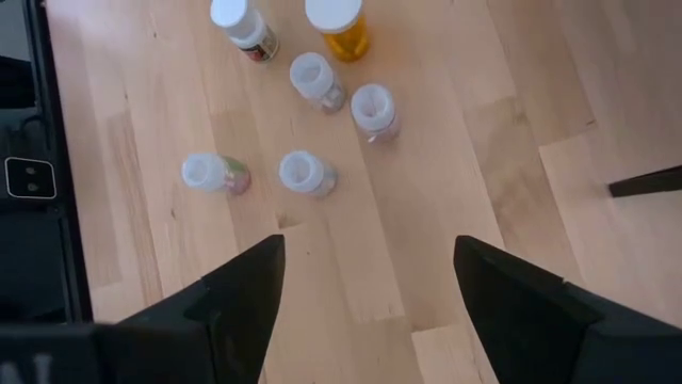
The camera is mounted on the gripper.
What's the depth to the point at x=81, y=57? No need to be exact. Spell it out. Forty centimetres
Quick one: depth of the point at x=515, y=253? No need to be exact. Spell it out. Twenty-eight centimetres
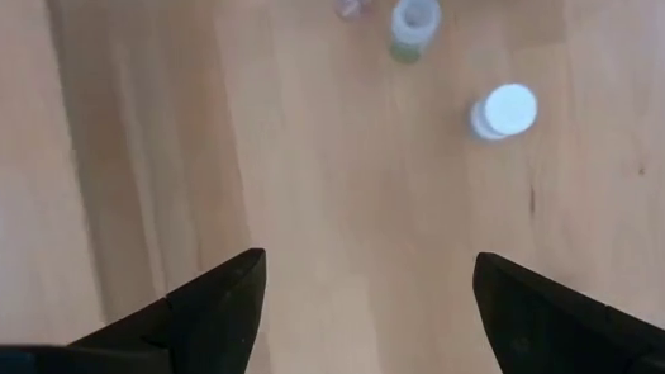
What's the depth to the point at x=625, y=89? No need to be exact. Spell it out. Thirty-four centimetres
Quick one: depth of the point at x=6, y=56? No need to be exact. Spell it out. Twenty-two centimetres
